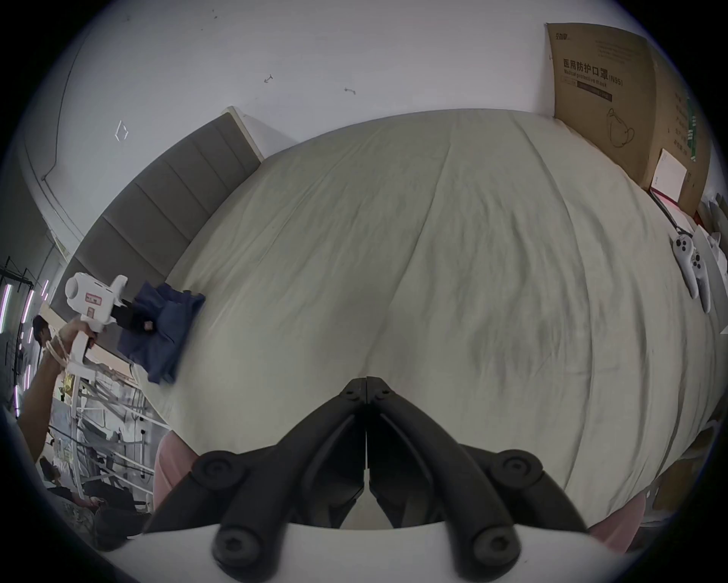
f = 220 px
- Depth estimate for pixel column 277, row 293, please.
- About 0.292 meters.
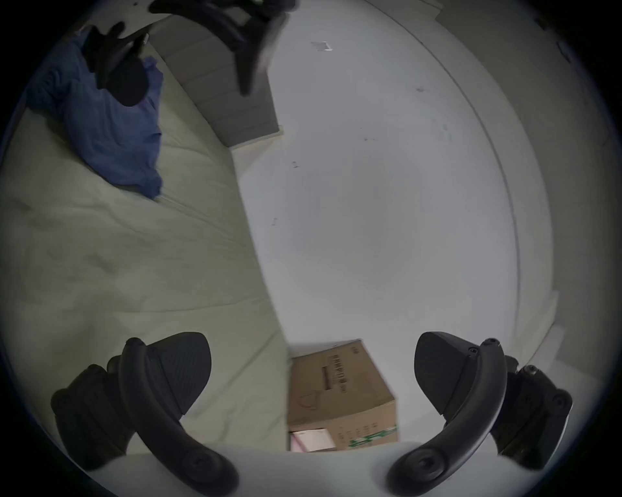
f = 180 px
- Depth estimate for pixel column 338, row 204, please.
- About 1.140 meters.
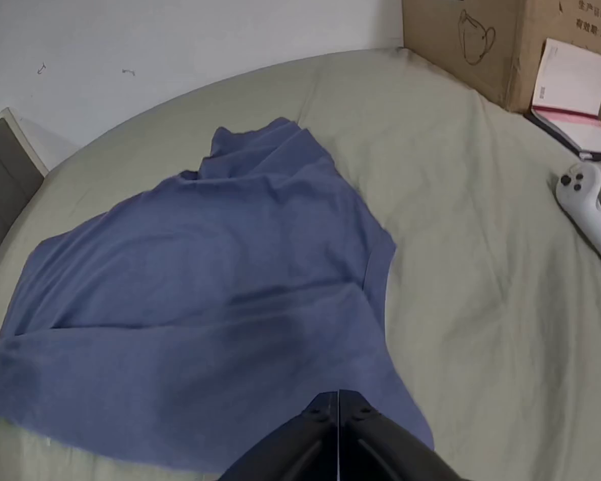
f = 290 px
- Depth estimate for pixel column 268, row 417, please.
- About 0.172 meters.
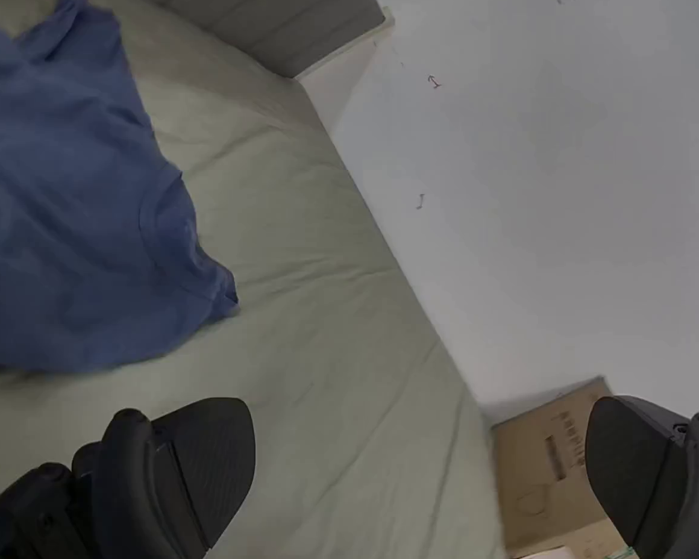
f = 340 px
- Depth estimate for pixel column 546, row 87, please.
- About 0.844 meters.
